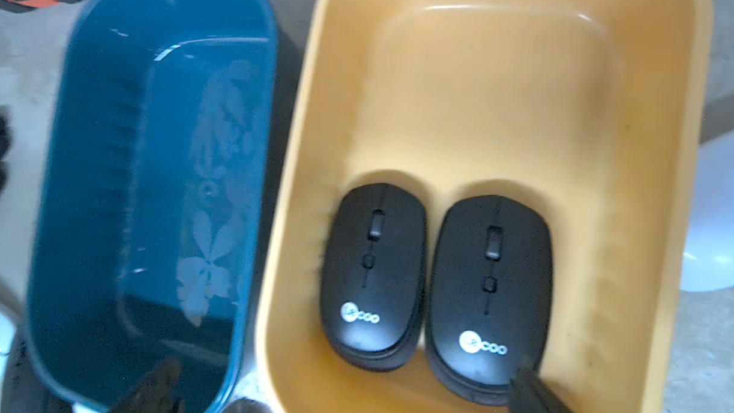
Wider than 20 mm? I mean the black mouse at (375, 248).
yes
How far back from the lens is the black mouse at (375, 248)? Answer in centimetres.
About 22.2 cm.
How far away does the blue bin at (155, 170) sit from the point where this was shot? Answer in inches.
Estimated at 12.4 in.
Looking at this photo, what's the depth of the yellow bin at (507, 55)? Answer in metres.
Close to 0.231 m.
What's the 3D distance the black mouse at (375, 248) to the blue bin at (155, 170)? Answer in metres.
I get 0.190 m.
